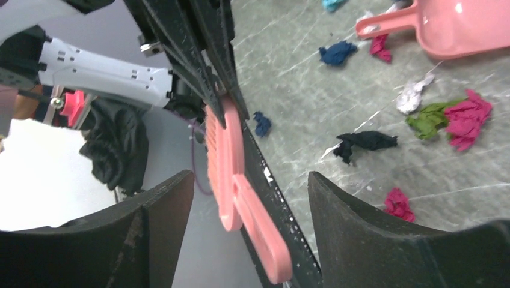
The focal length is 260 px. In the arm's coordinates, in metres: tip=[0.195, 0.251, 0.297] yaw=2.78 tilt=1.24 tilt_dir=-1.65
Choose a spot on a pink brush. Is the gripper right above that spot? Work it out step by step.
Pink brush: pixel (243, 210)
Spot straight below the gripper: (383, 197)
Offset right in the image ≈ -0.013 m
Offset up in the image ≈ -0.019 m
Image right, in the arm's axes = (cos(yaw), sin(yaw)) = (cos(2.78), sin(2.78)) = (-0.935, 0.354)
Image up, in the arm's axes = (-sin(yaw), cos(yaw)) = (-0.354, -0.935)
Move = offset right × image right + offset up × image up = -0.013 × (-0.935, 0.354) + (-0.019) × (-0.354, -0.935) = (0.019, 0.013) m
New position = tip + move = (0.195, 0.251) + (0.019, 0.013) = (0.214, 0.264) m
Length of the move = √(0.019² + 0.013²) = 0.023 m
Lined up (within 0.02 m)? 0.023 ≥ 0.02, so no
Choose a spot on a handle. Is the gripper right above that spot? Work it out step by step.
Handle: pixel (397, 21)
Spot straight below the gripper: (383, 197)
Offset right in the image ≈ 0.054 m
Offset up in the image ≈ 0.242 m
Image right, in the arm's axes = (cos(yaw), sin(yaw)) = (cos(2.78), sin(2.78)) = (-0.935, 0.354)
Image up, in the arm's axes = (-sin(yaw), cos(yaw)) = (-0.354, -0.935)
Move = offset right × image right + offset up × image up = 0.054 × (-0.935, 0.354) + 0.242 × (-0.354, -0.935) = (-0.136, -0.207) m
New position = tip + move = (0.195, 0.251) + (-0.136, -0.207) = (0.059, 0.044) m
Length of the move = √((-0.136)² + (-0.207)²) = 0.248 m
Lined up (within 0.02 m)? 0.248 ≥ 0.02, so no
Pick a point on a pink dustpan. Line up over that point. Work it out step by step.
Pink dustpan: pixel (461, 28)
Spot straight below the gripper: (383, 197)
Offset right in the image ≈ 0.120 m
Offset up in the image ≈ 0.214 m
Image right, in the arm's axes = (cos(yaw), sin(yaw)) = (cos(2.78), sin(2.78)) = (-0.935, 0.354)
Image up, in the arm's axes = (-sin(yaw), cos(yaw)) = (-0.354, -0.935)
Move = offset right × image right + offset up × image up = 0.120 × (-0.935, 0.354) + 0.214 × (-0.354, -0.935) = (-0.188, -0.158) m
New position = tip + move = (0.195, 0.251) + (-0.188, -0.158) = (0.007, 0.093) m
Length of the move = √((-0.188)² + (-0.158)²) = 0.246 m
Lined up before the move (within 0.02 m)? 0.246 ≥ 0.02, so no
